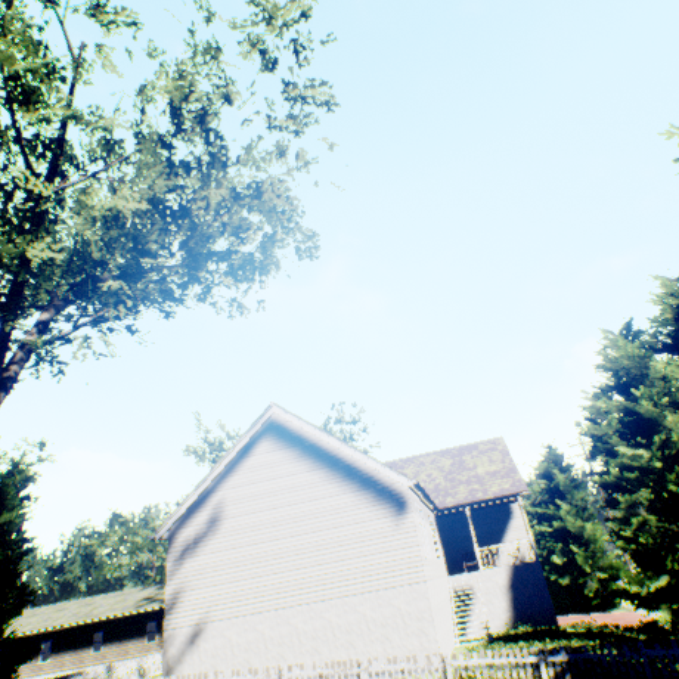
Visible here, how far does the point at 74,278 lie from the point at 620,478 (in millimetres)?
24767

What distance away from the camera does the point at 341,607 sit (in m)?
17.4

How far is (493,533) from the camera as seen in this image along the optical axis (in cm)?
2807

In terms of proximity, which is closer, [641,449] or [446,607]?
[641,449]

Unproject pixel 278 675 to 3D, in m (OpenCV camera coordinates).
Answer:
(-1.87, 10.70, 15.63)

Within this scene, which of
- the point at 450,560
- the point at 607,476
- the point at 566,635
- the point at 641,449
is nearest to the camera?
the point at 641,449

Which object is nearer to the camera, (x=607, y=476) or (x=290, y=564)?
(x=290, y=564)

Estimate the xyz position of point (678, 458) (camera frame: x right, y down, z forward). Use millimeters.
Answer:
(11412, 4001, 15185)

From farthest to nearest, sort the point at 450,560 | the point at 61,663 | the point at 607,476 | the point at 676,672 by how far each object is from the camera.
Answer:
1. the point at 61,663
2. the point at 450,560
3. the point at 607,476
4. the point at 676,672

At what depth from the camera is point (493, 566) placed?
2738cm

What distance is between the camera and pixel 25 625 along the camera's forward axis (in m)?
45.6

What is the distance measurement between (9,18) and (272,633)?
19487mm

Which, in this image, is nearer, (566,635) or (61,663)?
(566,635)

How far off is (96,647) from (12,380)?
1681 inches

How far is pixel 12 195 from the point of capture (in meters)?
16.0

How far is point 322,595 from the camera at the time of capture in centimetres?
1780

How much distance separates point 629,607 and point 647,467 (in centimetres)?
2384

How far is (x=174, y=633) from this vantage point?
61.5 feet

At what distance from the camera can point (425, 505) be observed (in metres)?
23.7

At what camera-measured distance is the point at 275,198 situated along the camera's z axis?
564 inches

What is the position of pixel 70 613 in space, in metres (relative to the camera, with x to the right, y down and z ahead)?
(-24.23, 24.86, 45.82)

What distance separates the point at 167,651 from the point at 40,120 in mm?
18229

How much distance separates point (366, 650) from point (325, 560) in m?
3.22
